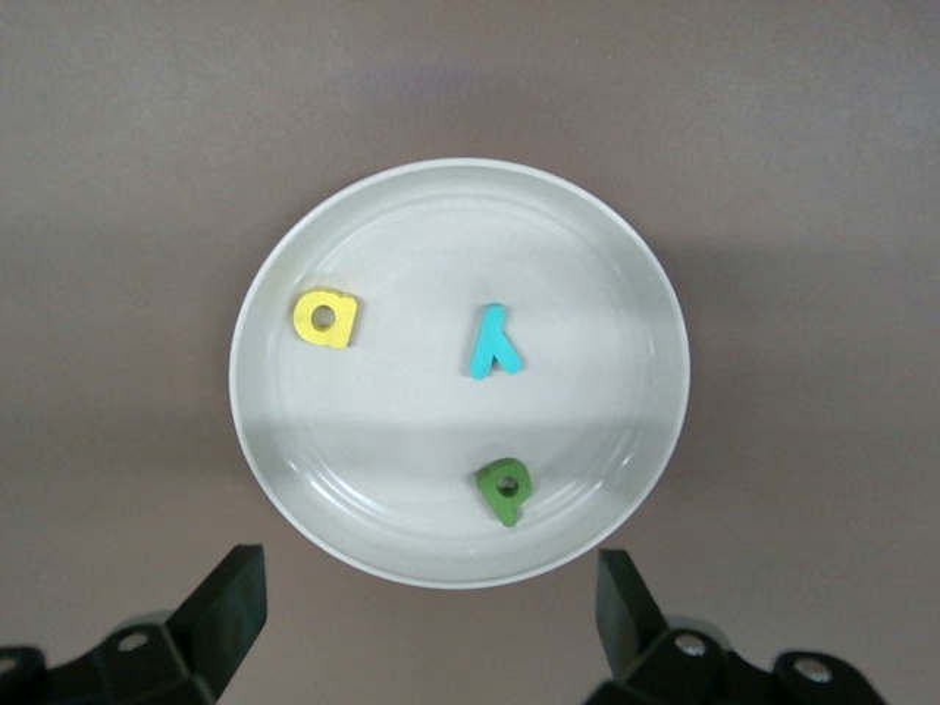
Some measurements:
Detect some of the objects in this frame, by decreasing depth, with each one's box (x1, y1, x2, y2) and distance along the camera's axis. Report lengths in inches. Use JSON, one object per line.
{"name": "green letter", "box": [476, 458, 532, 527], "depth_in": 11.2}
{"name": "white plate", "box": [229, 159, 689, 588], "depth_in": 10.6}
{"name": "blue letter", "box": [470, 304, 523, 380], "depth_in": 10.1}
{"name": "yellow letter", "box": [292, 288, 357, 348], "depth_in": 9.9}

